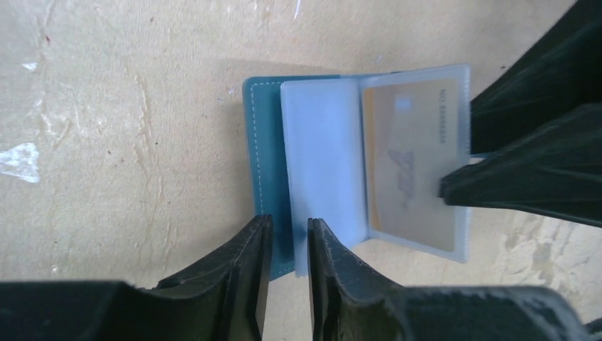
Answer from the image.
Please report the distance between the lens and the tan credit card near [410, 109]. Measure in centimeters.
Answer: 15.2 centimeters from the camera.
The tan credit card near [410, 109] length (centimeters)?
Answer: About 8.3 centimeters.
